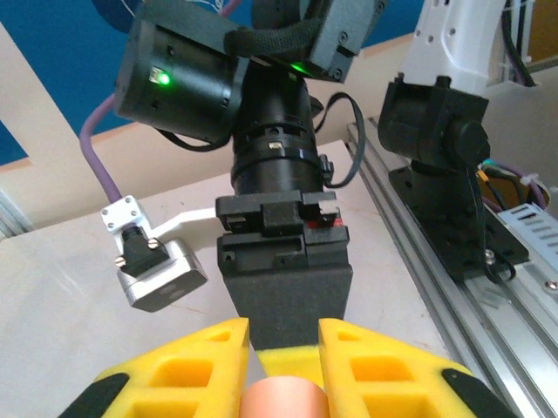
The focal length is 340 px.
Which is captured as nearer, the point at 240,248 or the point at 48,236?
the point at 240,248

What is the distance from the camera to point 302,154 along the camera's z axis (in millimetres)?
203

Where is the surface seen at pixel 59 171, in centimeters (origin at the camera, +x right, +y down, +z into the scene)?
(-43.7, -7.5, 67.6)

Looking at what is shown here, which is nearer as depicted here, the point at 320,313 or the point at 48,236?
the point at 320,313

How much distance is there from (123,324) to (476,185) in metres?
0.41

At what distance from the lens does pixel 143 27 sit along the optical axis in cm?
16.5

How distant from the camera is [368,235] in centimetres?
39.3

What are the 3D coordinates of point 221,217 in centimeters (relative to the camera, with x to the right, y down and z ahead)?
(-2.8, 0.4, 16.4)

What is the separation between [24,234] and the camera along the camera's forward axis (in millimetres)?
678

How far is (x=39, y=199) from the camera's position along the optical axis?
70.9 cm

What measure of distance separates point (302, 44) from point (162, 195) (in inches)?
19.90

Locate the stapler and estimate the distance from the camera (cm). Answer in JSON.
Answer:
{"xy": [281, 403], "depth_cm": 7.1}

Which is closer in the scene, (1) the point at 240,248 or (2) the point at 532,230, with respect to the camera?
(1) the point at 240,248

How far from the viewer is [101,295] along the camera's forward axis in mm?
449

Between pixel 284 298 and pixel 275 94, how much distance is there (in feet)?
0.42

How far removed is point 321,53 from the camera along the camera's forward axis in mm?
188

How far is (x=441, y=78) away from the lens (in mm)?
279

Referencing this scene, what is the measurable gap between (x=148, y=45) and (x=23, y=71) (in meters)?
0.57
